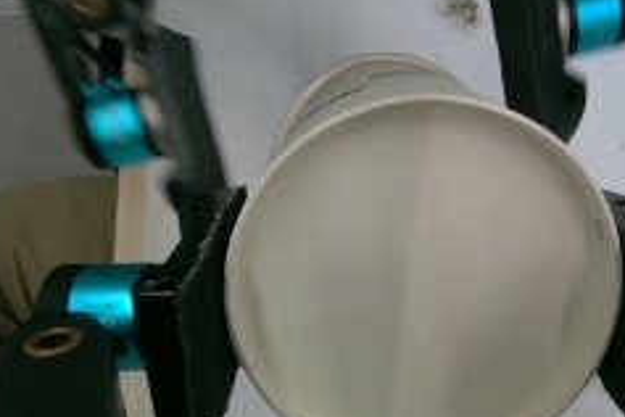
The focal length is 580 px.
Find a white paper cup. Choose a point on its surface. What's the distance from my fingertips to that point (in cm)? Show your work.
Where the fingertips would meet: at (406, 294), depth ≈ 11.2 cm
White paper cup: at (425, 262), depth ≈ 8.4 cm
Forward = object depth - fingertip depth = 8.4 - 11.2 = -2.8 cm
Right of the fingertips ≈ 0.1 cm
Down from the fingertips ≈ -0.6 cm
Straight-line distance = √(forward² + right² + down²) = √((-2.8)² + 0.1² + (-0.6)²) = 2.9 cm
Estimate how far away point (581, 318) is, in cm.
8.6
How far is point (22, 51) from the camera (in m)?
1.165
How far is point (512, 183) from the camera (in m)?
0.083
